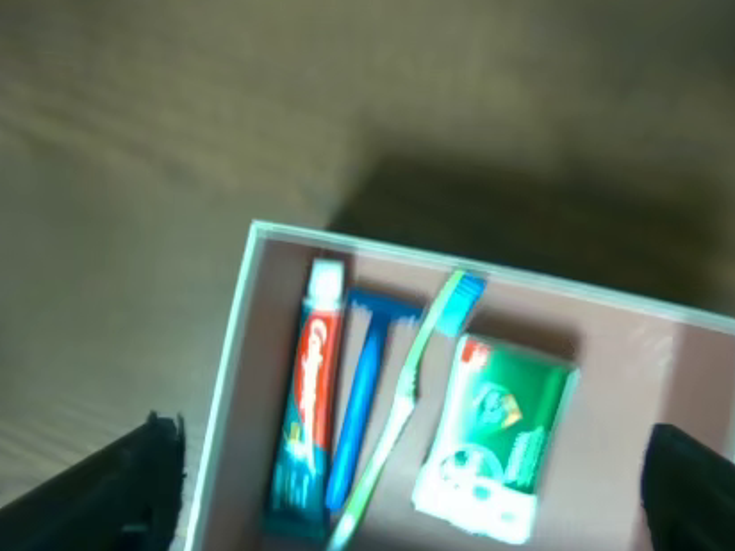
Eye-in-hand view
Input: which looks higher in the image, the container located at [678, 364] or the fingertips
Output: The container located at [678, 364]
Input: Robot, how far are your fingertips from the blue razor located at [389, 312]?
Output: 19.9 cm
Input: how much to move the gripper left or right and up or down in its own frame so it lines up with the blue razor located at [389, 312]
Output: Left: 1.2 cm, then down: 7.7 cm
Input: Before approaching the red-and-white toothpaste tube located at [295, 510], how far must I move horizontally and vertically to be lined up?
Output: Left: 6.1 cm, then down: 17.3 cm
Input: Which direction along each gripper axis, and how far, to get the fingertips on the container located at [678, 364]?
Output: Right: 12.9 cm, then down: 9.3 cm, then forward: 16.2 cm
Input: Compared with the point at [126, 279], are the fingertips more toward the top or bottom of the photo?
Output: Bottom
